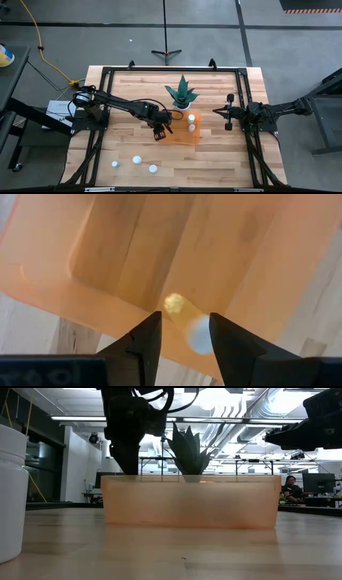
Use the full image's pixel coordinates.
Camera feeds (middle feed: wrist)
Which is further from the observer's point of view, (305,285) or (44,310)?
(305,285)

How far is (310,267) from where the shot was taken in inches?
7.66

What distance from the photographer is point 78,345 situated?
6.95 inches

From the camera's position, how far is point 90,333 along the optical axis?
0.176 meters

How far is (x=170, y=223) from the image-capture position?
171 millimetres

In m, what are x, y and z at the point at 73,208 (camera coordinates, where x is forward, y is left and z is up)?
(0.160, 0.092, 0.077)

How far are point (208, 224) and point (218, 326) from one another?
0.405ft

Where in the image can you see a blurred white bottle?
(199, 333)

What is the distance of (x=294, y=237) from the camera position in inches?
7.37

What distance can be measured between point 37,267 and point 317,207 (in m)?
0.292

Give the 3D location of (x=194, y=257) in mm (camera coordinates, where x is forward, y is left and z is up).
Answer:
(178, -23, 35)

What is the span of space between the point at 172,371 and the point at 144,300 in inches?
3.36

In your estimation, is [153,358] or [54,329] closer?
[153,358]

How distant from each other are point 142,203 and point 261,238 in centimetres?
12.9

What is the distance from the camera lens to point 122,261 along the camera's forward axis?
0.559 ft

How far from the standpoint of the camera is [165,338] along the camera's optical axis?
7.07 inches

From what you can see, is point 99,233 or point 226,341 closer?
point 226,341

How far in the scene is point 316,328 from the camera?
20.5 centimetres
